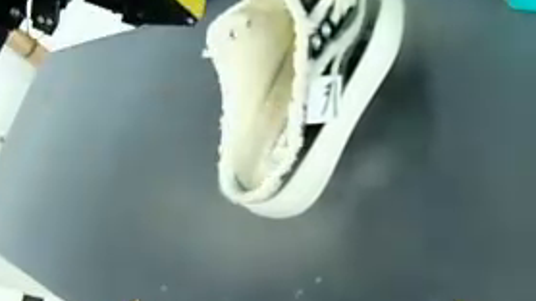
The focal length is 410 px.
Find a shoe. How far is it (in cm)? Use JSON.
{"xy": [305, 51], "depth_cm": 26.5}
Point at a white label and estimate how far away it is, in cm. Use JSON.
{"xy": [326, 87], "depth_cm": 29.3}
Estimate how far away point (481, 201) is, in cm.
27.0
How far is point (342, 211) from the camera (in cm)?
30.9
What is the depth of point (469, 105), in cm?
30.0
